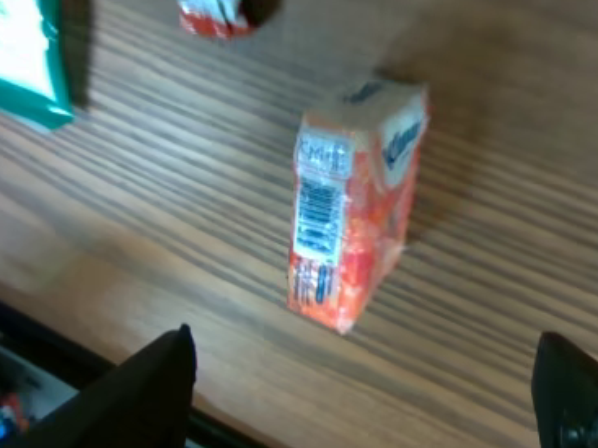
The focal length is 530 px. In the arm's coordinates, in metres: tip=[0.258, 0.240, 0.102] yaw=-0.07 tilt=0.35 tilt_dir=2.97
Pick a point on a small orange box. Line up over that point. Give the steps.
Small orange box: at (356, 158)
Spot straight below the gripper: (468, 149)
Offset right in the image ≈ -0.023 m
Offset up in the image ≈ 0.013 m
Image right, in the arm's axes = (cos(yaw), sin(yaw)) = (cos(-0.07), sin(-0.07)) = (0.998, -0.070)
Image up, in the arm's axes = (-sin(yaw), cos(yaw)) = (0.070, 0.998)
Move = offset right · image right + offset up · image up = -0.023 · (0.998, -0.070) + 0.013 · (0.070, 0.998) = (-0.022, 0.015) m
Goal = tip + move = (0.258, 0.240) + (-0.022, 0.015) = (0.236, 0.255) m
Length of the move = √((-0.022)² + 0.015²) = 0.027 m
Lined up already (within 0.02 m)? 0.027 ≥ 0.02, so no
